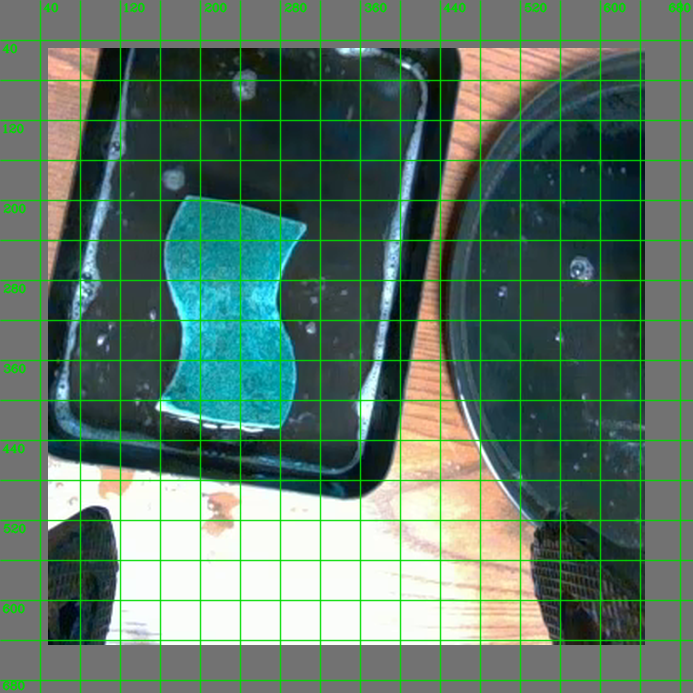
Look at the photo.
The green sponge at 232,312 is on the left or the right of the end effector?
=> left
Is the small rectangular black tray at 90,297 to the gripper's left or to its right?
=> left
